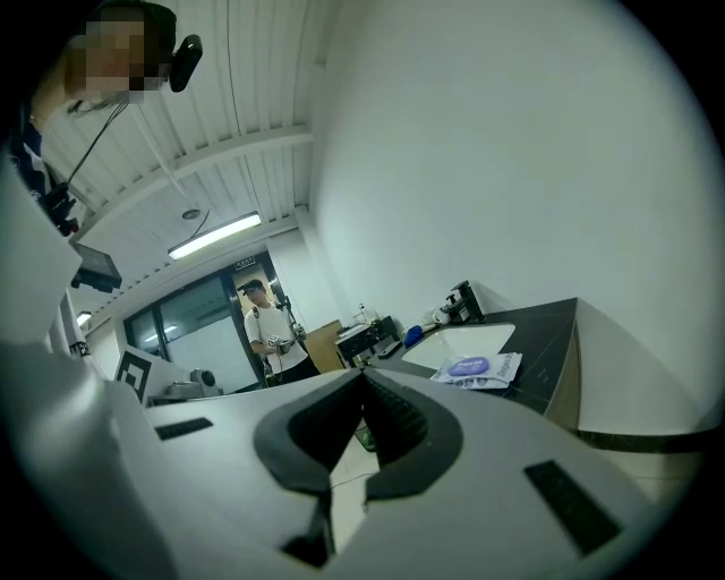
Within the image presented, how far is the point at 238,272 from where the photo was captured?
2.543 m

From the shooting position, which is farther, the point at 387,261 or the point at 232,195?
the point at 232,195

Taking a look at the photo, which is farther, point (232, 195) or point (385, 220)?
point (232, 195)

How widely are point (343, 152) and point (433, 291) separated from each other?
3.898 feet

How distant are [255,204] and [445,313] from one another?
8.652 ft

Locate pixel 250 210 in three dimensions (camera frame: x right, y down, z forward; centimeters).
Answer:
(-161.7, -112.2, 209.1)

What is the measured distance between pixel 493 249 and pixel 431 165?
0.425 m

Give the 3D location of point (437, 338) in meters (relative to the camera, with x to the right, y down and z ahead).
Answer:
(0.375, 0.253, 0.799)

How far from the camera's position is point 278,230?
8.499ft

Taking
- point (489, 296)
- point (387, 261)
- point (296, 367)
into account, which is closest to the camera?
point (489, 296)

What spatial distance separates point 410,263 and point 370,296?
2.422 feet

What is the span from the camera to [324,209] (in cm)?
188.4

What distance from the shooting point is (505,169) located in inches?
14.45

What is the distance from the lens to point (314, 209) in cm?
221.0

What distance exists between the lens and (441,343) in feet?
2.565

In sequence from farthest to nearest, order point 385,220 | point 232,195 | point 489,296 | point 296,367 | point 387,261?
1. point 232,195
2. point 296,367
3. point 387,261
4. point 385,220
5. point 489,296

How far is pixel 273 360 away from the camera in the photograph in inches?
55.82

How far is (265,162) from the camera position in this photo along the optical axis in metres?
1.519

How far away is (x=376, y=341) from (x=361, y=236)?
0.865 m

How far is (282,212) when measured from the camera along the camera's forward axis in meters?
2.527

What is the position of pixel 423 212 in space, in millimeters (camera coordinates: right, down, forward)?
(289, -363, 760)

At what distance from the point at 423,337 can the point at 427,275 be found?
1.088 ft

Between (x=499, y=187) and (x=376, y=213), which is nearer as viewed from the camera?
(x=499, y=187)
